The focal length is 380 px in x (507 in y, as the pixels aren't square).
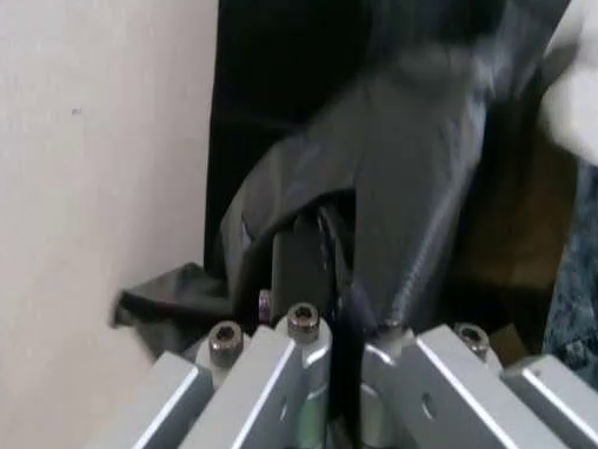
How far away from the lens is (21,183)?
1.050 ft

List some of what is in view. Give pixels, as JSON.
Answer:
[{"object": "bag", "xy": [418, 158]}]

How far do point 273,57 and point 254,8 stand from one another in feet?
0.09

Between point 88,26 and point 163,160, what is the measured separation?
0.10 m

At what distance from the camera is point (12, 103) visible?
28.8 centimetres

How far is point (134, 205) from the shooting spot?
1.164 feet

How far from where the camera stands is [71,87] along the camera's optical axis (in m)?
0.29

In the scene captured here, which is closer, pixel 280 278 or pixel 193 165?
pixel 280 278

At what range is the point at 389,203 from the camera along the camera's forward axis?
0.11 m

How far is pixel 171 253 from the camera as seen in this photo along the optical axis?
390 mm

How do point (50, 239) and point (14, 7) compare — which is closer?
point (14, 7)

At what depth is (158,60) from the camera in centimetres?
29.7

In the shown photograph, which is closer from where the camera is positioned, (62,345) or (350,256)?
(350,256)

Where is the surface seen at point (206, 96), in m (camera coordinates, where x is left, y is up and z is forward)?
(0.078, 0.081, 0.319)

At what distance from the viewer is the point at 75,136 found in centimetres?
31.1

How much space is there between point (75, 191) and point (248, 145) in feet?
0.56

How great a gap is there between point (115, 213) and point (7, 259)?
0.365 feet

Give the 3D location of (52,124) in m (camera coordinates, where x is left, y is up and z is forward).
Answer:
(0.202, 0.061, 0.302)
